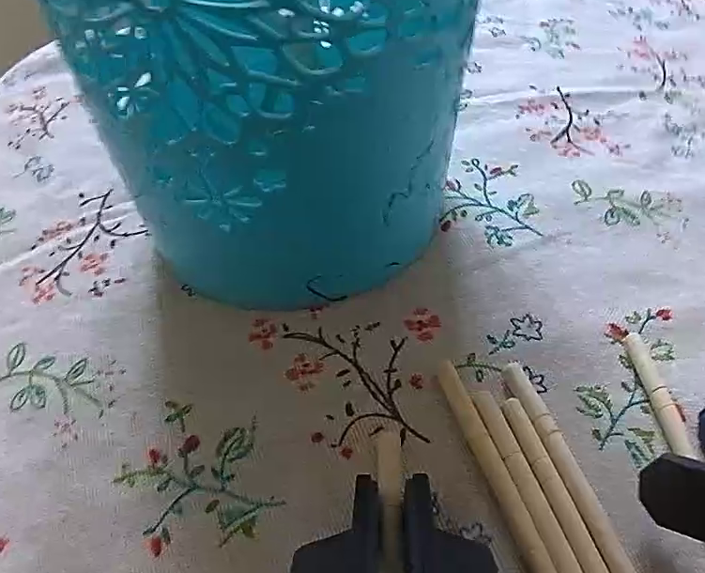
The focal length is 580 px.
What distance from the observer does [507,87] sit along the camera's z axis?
0.25 m

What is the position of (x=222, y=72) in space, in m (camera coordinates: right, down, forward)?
(-0.025, -0.041, 0.104)

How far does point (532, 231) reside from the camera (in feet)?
0.60

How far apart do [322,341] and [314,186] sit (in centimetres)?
4.7

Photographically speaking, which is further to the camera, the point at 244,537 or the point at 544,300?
the point at 544,300

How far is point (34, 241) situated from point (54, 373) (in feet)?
0.22

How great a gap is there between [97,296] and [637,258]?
0.579 feet

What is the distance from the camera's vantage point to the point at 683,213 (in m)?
0.19

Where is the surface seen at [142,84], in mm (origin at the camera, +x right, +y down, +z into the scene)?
(-43, -42, 109)

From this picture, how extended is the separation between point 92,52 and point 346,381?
10.2 centimetres

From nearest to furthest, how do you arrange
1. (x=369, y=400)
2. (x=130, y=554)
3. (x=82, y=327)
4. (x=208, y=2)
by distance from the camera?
(x=208, y=2) → (x=130, y=554) → (x=369, y=400) → (x=82, y=327)

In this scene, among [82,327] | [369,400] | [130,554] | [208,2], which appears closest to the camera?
[208,2]

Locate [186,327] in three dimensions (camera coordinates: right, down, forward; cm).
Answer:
(-4.9, 1.1, 16.6)

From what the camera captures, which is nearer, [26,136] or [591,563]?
[591,563]

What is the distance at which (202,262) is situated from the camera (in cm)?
15.8

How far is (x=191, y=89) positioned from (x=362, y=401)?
0.09 meters

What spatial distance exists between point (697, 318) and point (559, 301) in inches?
1.83

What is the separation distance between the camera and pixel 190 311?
0.556ft

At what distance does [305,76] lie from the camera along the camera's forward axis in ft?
0.35

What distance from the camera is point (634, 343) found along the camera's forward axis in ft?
0.50

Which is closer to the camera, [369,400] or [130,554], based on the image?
[130,554]

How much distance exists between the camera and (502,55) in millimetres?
269

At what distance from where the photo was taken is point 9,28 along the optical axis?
0.88 m
